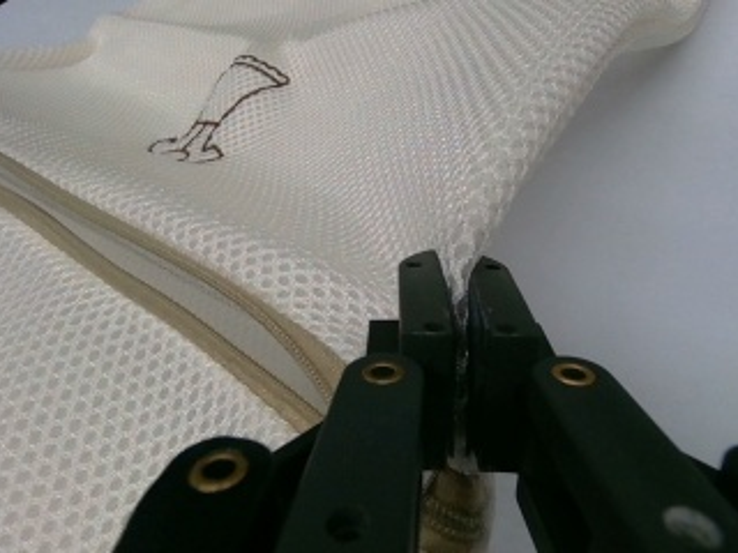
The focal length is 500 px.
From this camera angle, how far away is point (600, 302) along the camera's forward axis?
0.17m

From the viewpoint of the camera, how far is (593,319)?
0.16 meters

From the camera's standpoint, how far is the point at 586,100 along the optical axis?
222mm

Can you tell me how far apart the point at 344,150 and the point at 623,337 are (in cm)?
13.1

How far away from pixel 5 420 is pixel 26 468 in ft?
0.08

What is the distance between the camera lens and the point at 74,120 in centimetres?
27.1

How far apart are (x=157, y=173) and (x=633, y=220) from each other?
0.651 ft

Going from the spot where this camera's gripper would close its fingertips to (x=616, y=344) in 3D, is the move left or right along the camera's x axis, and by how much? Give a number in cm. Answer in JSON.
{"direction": "right", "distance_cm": 6.4}

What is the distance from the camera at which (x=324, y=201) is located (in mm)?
201

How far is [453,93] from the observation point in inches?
7.83

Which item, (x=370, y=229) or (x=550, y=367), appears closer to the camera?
(x=550, y=367)

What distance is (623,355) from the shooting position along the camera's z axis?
155mm

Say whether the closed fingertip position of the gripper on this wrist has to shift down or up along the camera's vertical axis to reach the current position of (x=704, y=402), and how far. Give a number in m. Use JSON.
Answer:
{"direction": "down", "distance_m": 0.031}

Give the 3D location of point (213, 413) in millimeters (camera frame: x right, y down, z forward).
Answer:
(-40, 35, 131)

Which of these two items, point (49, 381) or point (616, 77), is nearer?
point (49, 381)

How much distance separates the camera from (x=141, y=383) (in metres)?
0.15

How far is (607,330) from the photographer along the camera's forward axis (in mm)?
161

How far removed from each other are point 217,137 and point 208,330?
0.12 meters

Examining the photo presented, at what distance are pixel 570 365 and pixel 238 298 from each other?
0.10m

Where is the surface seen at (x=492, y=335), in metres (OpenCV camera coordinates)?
(0.019, 0.009, 0.076)

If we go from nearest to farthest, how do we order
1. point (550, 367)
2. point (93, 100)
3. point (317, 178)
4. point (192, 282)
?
point (550, 367) < point (192, 282) < point (317, 178) < point (93, 100)

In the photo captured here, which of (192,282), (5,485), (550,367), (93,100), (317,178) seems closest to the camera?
(550,367)

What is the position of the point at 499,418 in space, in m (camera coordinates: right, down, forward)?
(0.020, 0.022, 0.077)

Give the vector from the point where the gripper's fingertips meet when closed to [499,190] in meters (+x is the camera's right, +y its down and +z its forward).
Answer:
(0.016, -0.028, 0.013)

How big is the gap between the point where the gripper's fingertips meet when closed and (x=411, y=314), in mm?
28

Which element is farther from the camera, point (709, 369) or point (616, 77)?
point (616, 77)

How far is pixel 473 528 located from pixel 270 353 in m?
0.07
